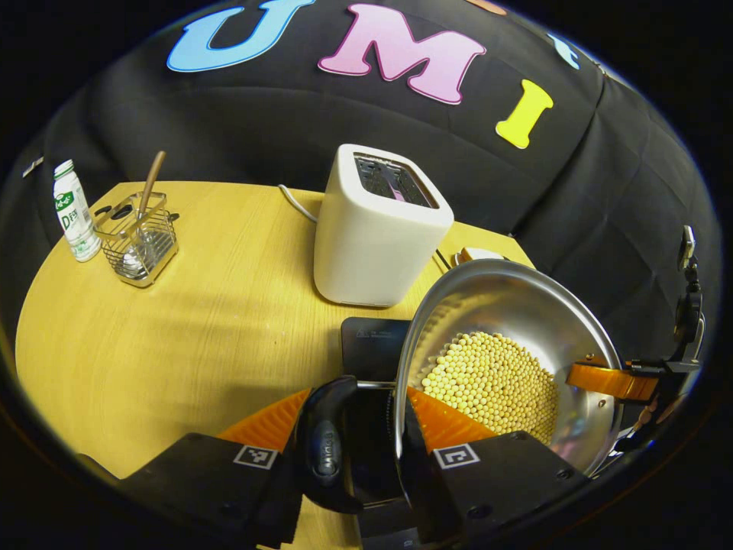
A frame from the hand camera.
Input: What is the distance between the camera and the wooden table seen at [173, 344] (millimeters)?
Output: approx. 195 mm
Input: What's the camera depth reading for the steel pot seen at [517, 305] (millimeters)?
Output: approx. 213 mm
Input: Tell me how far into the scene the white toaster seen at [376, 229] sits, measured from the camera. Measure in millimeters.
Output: approx. 214 mm
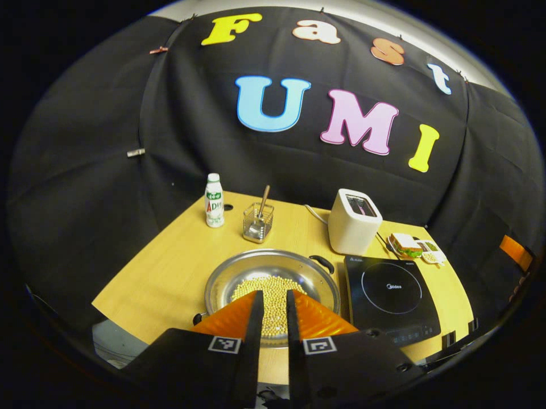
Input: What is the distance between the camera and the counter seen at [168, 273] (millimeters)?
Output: approx. 388 mm
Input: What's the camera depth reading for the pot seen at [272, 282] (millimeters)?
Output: approx. 406 mm
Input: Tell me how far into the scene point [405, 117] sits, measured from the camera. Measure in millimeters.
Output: approx. 611 mm
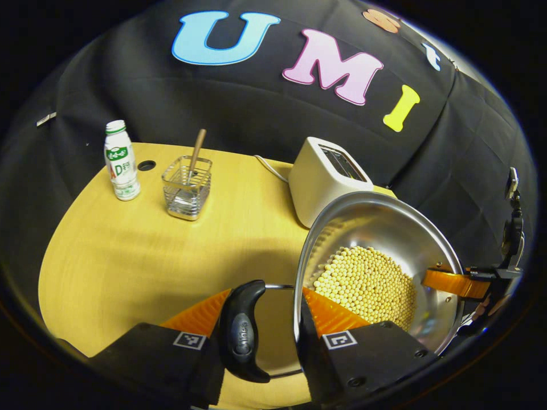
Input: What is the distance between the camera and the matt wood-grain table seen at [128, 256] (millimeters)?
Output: approx. 229 mm
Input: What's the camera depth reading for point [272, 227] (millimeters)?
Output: approx. 391 mm
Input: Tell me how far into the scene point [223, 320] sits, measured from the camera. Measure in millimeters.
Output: approx. 80 mm
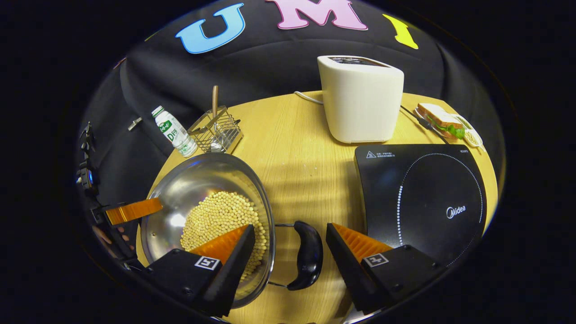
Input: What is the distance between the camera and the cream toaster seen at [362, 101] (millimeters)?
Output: approx. 165 mm
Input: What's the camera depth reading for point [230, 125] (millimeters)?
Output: approx. 311 mm
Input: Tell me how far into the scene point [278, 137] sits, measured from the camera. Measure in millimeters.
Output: approx. 308 mm
